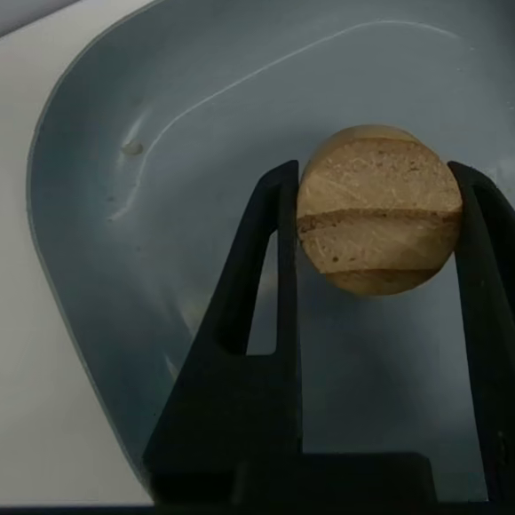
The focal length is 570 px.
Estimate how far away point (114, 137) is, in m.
0.153
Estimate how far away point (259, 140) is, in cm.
15.7
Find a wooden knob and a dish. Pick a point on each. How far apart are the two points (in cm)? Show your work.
Wooden knob: at (379, 208), depth ≈ 10.6 cm
Dish: at (113, 142), depth ≈ 15.3 cm
Gap in the image plane ≈ 6.9 cm
Depth gap = 15.3 - 10.6 = 4.7 cm
Distance = √(gap in the image plane² + depth gap²) = √(6.9² + 4.7²) = 8.3 cm
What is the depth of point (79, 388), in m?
0.159
